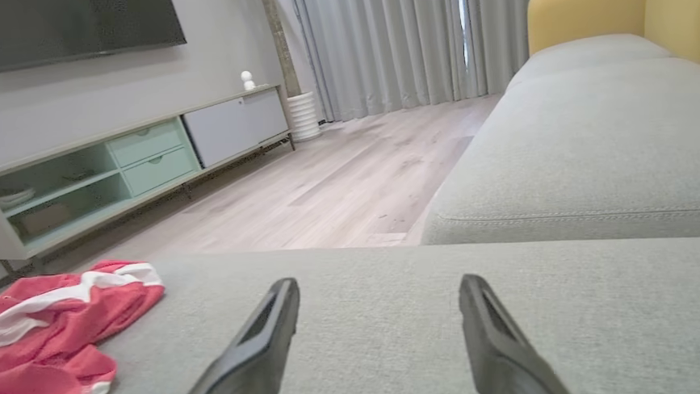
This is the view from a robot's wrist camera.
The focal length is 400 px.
From where the camera stands, is pixel (281, 159) or pixel (198, 132) closer?
Pixel (198, 132).
ok so pixel (630, 318) and pixel (547, 245), which one is further away from the camera in this shot
Pixel (547, 245).
Tell me the distance from the viewpoint to pixel (94, 385). Round it.
28 centimeters.
For this image, is pixel (334, 362) less than 50 centimeters away from the camera? Answer yes or no.
Yes.
What's the z-distance of pixel (375, 2) from the camera? Round it.
359 centimeters.
How far do you reckon pixel (281, 159) is from pixel (198, 132)? Round it.
72 centimeters.
